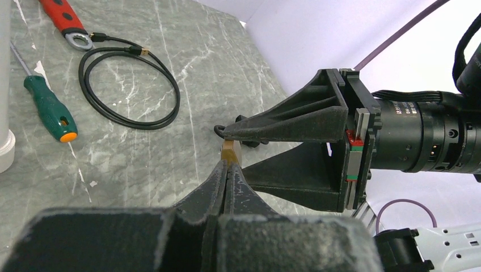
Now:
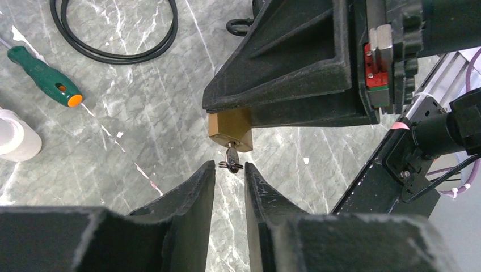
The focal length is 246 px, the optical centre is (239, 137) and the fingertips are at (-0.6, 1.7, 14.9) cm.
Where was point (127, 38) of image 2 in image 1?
[133, 107]
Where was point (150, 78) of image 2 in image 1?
[141, 144]
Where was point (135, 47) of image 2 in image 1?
[137, 116]
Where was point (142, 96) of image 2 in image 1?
[128, 156]
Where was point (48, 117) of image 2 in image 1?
[28, 143]
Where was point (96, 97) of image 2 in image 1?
[86, 142]
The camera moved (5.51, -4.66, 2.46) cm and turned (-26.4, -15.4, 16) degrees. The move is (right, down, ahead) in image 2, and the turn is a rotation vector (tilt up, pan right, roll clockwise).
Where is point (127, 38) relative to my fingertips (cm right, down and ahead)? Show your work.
Match in image 1: (133, 107)
Lens distortion: small
Without the rotation = (133, 107) rotated by (26.4, 15.4, -16) degrees = (175, 11)
Disparity in x = 175 - 127 = 48 px
Pixels from centre = 175 - 239 = -64 px
Depth = (focal length × move right - pixels from centre × move ahead) / disparity = (246 × 5.51 - (-64) × 2.46) / 48 = (1355.46 - (-157.44)) / 48 = 1512.9 / 48 = 31.5 cm
Right of the camera ≈ -14.5 cm
Down from the camera ≈ -12.8 cm
From the fingertips = (right, down, depth) - fingertips = (-14.5, -12.8, 31.5) - (-0.6, 1.7, 14.9) = (-13.9, -14.5, 16.6) cm
Would the fingertips close on that exact spot? no
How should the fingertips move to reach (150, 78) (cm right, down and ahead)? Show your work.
Match in image 1: (141, 144)
Lens distortion: small
Without the rotation = (141, 144) rotated by (26.4, 15.4, -16) degrees = (197, 47)
Disparity in x = 197 - 150 = 47 px
Pixels from centre = 197 - 239 = -42 px
Depth = (focal length × move right - pixels from centre × move ahead) / disparity = (246 × 5.51 - (-42) × 2.46) / 47 = (1355.46 - (-103.32)) / 47 = 1458.78 / 47 = 31.0 cm
Right of the camera ≈ -11.4 cm
Down from the camera ≈ -7.5 cm
From the fingertips = (right, down, depth) - fingertips = (-11.4, -7.5, 31.0) - (-0.6, 1.7, 14.9) = (-10.8, -9.2, 16.1) cm
Would the fingertips close on that exact spot? no
